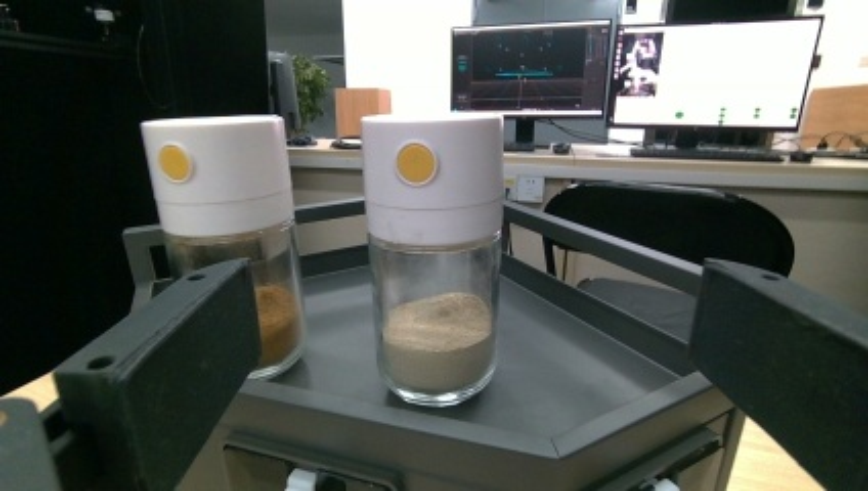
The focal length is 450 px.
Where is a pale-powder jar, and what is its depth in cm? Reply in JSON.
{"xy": [435, 256], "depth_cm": 19.3}
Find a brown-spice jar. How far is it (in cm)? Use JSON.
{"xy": [228, 240], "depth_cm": 20.7}
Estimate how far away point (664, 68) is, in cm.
154.7
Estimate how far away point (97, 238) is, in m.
1.381
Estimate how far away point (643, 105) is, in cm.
160.5
